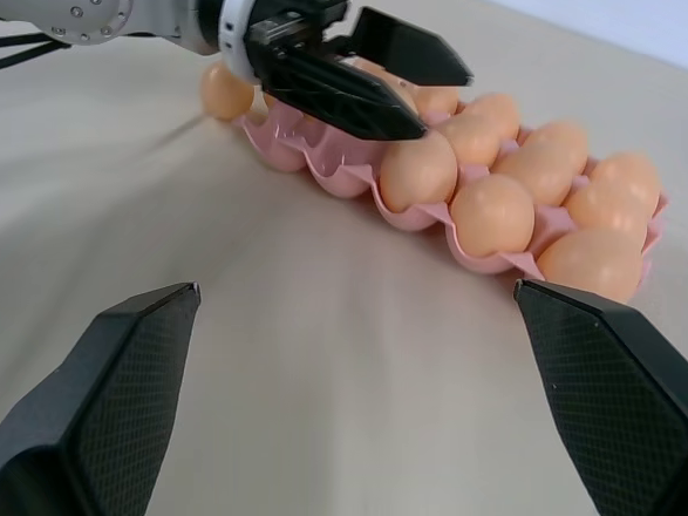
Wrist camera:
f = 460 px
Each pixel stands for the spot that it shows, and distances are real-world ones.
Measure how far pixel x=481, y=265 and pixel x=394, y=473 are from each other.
0.115 m

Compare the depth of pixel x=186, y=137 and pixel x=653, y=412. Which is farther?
pixel x=186, y=137

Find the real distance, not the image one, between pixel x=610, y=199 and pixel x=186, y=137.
0.274 m

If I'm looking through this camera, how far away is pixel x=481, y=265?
0.240 m

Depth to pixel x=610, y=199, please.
0.249 m

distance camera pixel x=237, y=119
0.320 m

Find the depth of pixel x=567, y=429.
0.082 m

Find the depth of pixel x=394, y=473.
0.172 m

